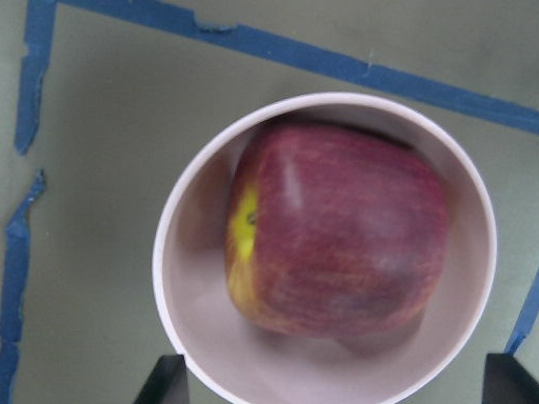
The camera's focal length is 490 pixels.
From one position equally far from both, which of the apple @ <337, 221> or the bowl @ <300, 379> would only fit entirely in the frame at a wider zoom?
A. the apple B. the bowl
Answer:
B.
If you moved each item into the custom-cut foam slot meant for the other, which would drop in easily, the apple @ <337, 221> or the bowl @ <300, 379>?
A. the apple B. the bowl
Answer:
A.
